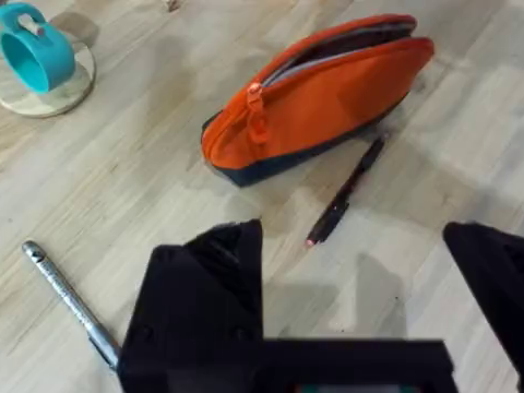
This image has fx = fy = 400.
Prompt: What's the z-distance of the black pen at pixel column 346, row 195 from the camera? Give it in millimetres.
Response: ~383 mm

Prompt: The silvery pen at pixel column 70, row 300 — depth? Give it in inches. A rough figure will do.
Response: ~13 in

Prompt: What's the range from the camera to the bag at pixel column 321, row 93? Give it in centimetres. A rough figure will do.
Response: ~33 cm

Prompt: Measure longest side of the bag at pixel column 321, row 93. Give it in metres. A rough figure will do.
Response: ~0.22 m

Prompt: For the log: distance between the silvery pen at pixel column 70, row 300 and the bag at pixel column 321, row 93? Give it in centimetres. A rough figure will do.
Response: ~27 cm

